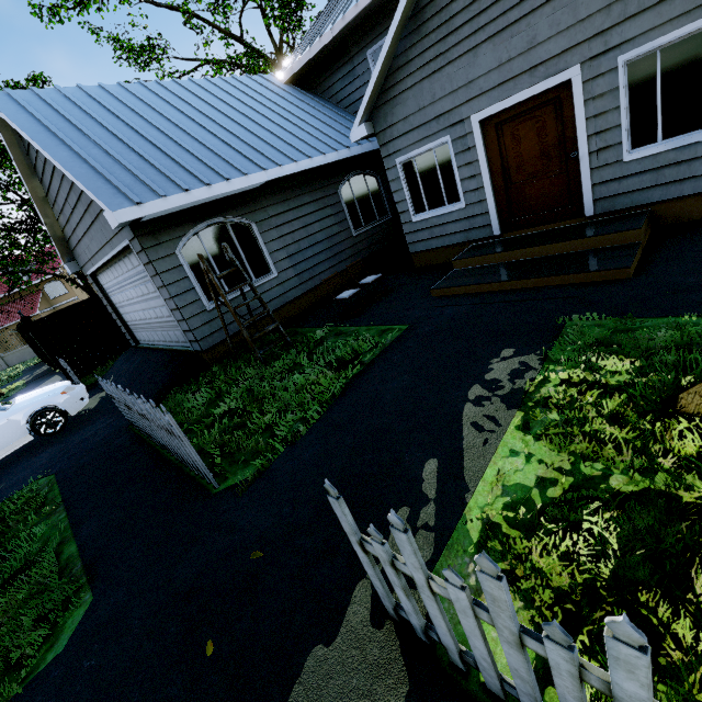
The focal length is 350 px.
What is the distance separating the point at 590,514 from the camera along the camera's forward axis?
2.20 m

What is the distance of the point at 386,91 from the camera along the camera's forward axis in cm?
724

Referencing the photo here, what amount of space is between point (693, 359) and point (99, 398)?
459 inches

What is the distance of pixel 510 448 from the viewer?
287 cm

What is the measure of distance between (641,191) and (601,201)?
52cm

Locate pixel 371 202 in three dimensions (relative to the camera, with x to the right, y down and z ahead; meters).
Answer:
(0.64, -4.67, 11.03)

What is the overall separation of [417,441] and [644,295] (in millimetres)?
3225

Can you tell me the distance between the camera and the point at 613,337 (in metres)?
3.61

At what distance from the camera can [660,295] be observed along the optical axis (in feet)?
12.9

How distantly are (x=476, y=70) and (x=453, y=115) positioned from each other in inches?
29.0

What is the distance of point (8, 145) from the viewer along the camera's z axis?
793 cm

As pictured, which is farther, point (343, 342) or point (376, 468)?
point (343, 342)

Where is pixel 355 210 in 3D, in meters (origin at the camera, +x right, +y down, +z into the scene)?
(0.15, -4.25, 10.58)

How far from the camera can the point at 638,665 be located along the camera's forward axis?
91 cm

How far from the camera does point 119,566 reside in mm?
3395

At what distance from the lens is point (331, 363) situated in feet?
18.6

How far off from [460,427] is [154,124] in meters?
9.19

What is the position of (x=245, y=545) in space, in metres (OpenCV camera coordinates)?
(-0.92, 1.70, 3.06)

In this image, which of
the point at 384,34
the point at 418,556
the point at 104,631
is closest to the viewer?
the point at 418,556

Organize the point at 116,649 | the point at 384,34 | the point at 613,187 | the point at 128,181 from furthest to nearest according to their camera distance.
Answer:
the point at 384,34
the point at 128,181
the point at 613,187
the point at 116,649

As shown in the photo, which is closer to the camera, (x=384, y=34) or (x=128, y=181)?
(x=128, y=181)

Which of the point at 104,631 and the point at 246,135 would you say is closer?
the point at 104,631

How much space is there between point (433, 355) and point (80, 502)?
5.17m
